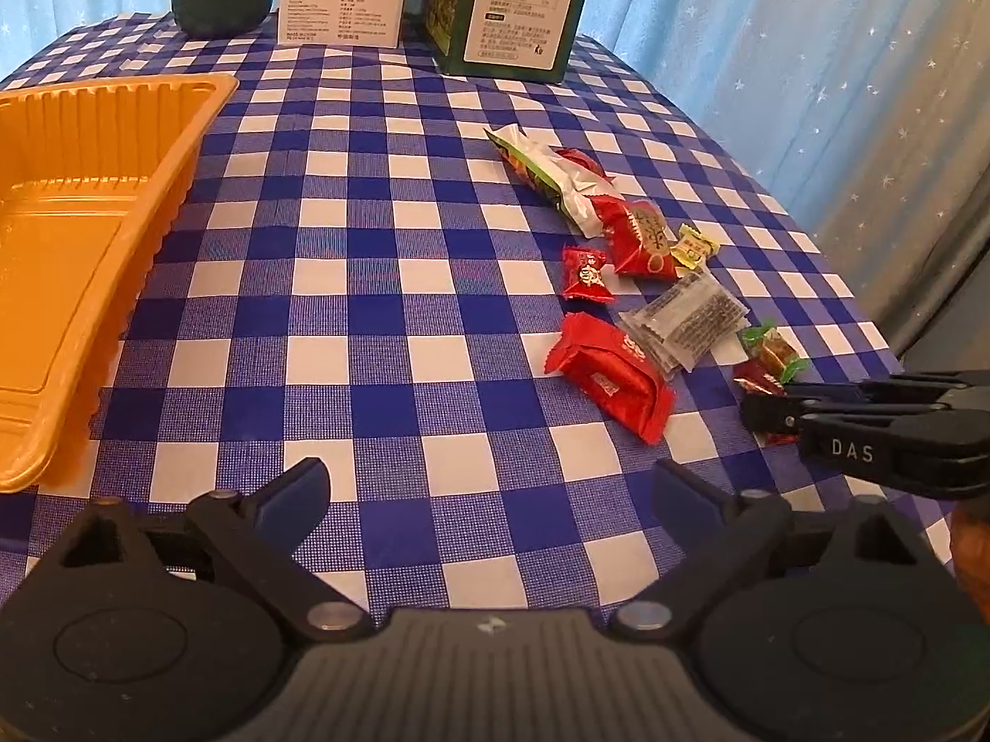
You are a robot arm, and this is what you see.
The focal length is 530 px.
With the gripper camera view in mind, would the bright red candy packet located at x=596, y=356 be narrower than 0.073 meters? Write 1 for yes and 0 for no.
1

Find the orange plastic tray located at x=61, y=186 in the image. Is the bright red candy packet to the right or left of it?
right

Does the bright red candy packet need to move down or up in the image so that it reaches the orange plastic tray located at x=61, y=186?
up

